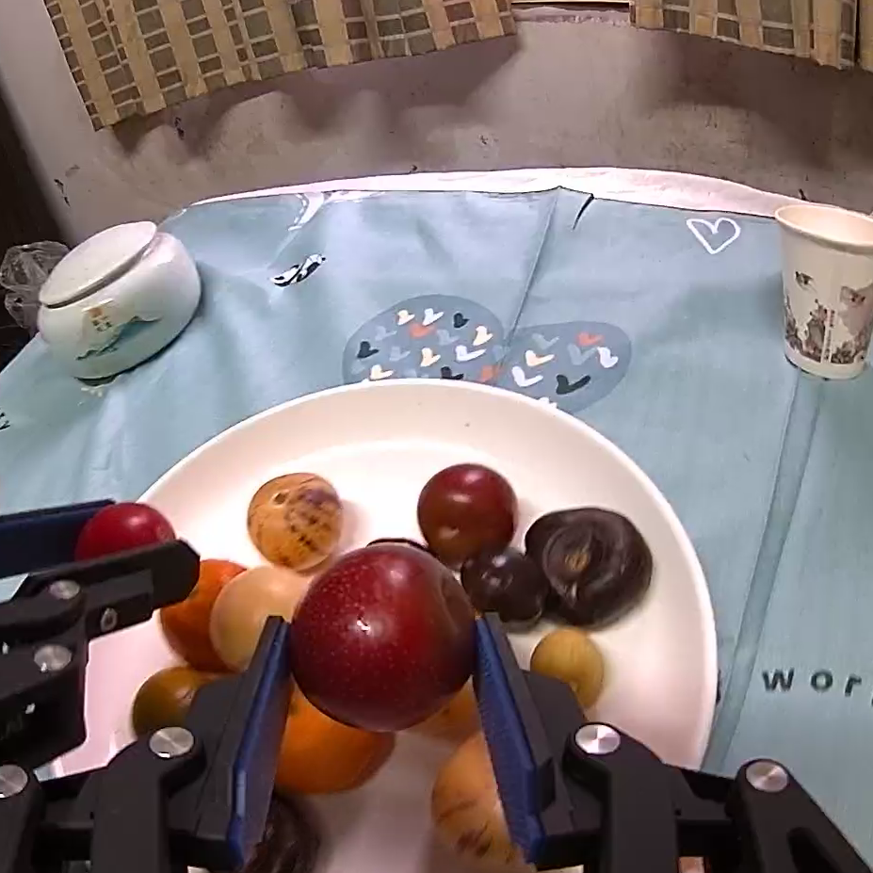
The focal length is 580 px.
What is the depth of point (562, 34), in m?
0.661
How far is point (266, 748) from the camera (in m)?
0.085
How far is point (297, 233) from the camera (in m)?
0.484
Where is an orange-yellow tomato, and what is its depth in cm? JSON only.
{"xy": [324, 756], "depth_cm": 16.6}
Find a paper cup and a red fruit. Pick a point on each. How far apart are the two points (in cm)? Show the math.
Paper cup: at (836, 254), depth ≈ 20.1 cm
Red fruit: at (381, 633), depth ≈ 10.1 cm
Gap in the image plane ≈ 25.9 cm
Depth gap = 20.1 − 10.1 = 10.0 cm
Distance = √(gap in the image plane² + depth gap²) = √(25.9² + 10.0²) = 27.8 cm
